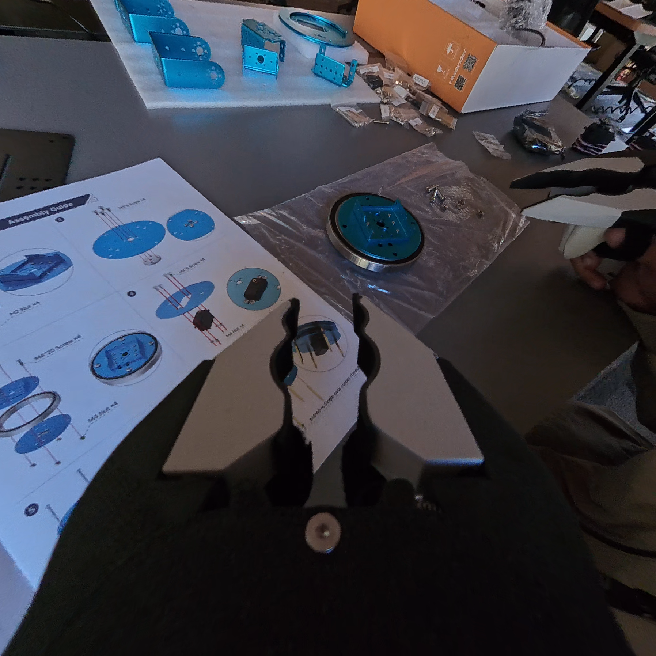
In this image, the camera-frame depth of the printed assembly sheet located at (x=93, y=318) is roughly 0.188 m.
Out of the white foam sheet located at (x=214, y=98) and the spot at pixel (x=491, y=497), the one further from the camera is the white foam sheet located at (x=214, y=98).
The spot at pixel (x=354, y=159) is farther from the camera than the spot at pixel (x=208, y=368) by 0.253 m.
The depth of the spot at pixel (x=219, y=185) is 0.274 m.
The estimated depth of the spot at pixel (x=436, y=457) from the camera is 0.065 m.
